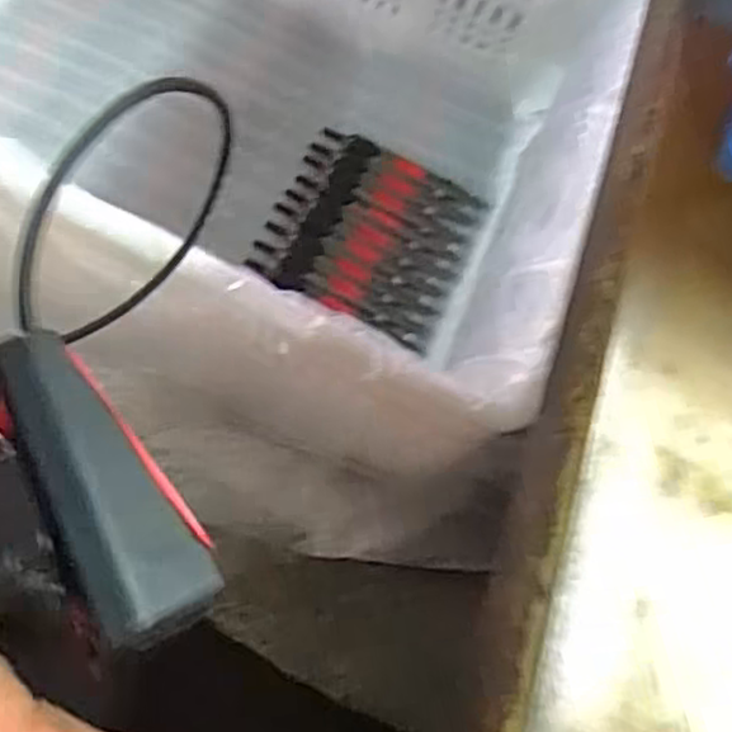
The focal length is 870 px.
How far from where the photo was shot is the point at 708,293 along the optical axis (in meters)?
0.27

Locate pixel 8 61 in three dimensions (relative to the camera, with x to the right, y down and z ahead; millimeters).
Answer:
(-271, -230, 592)

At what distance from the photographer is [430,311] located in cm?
60.0

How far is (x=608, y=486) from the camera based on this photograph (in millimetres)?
247

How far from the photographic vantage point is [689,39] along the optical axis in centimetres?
30.4

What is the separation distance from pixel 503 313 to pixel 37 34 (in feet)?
1.41

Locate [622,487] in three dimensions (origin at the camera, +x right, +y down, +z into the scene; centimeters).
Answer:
(6.2, 2.7, 24.8)

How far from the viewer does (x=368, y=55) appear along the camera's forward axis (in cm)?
65.4

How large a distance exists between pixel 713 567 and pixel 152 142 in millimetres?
483

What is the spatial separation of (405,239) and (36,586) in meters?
0.46

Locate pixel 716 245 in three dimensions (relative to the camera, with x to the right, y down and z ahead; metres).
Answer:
(0.102, -0.040, 0.281)

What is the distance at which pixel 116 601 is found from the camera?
0.17 metres

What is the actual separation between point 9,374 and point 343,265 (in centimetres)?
42.0

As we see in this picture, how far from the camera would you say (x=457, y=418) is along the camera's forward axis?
1.251 ft

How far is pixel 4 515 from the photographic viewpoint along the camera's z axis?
0.561ft

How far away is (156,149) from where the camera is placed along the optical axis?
608 mm
